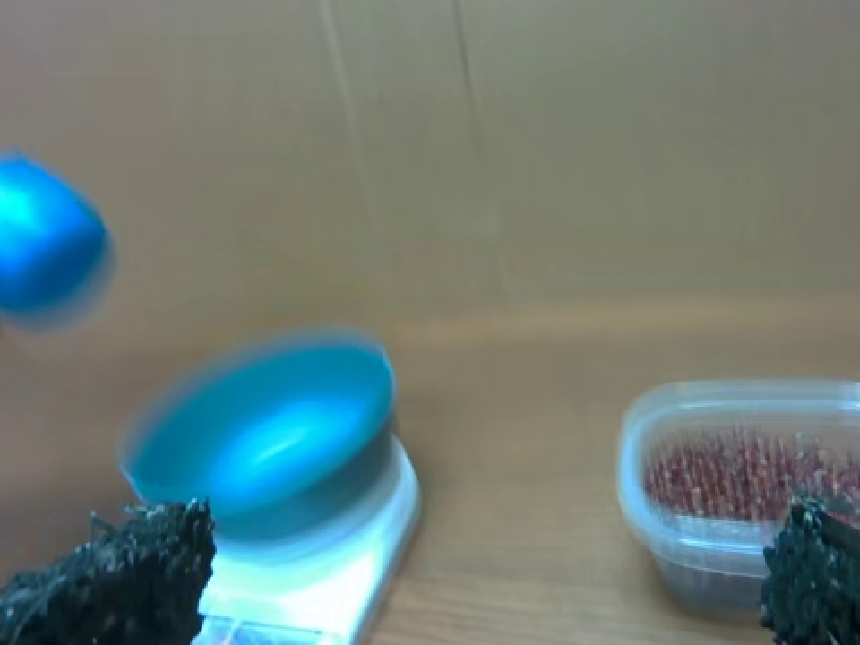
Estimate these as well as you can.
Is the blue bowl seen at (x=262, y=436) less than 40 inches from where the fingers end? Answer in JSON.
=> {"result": true}
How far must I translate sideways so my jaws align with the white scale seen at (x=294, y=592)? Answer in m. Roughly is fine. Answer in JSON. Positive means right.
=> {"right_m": -0.12}
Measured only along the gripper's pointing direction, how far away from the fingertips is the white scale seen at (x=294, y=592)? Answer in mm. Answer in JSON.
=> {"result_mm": 171}
